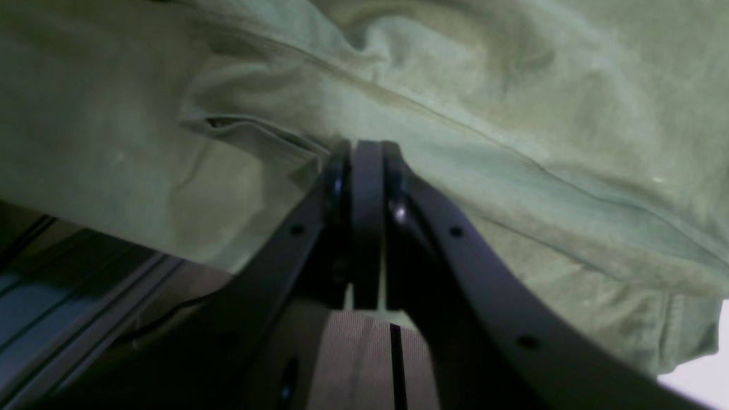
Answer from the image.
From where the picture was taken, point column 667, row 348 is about 19 centimeters away.
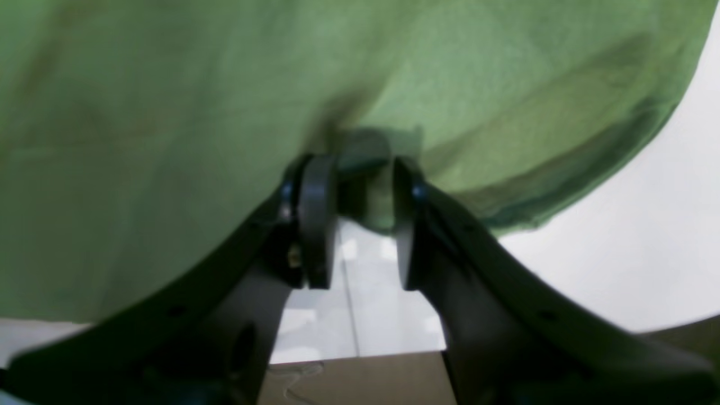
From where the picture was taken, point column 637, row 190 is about 15 centimeters away.
